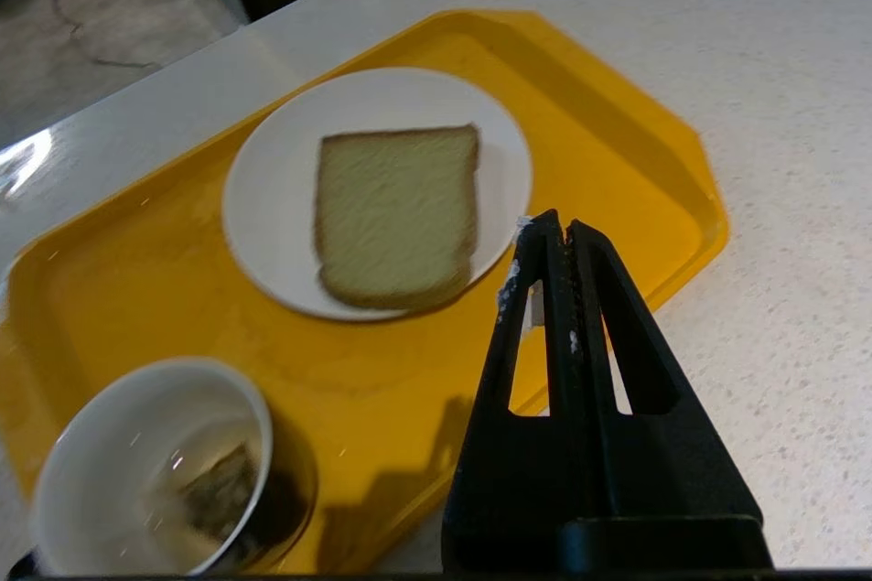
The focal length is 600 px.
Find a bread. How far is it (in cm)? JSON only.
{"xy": [395, 230], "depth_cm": 37.0}
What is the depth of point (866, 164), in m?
0.42
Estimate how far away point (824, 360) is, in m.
0.35
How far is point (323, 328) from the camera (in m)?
0.36
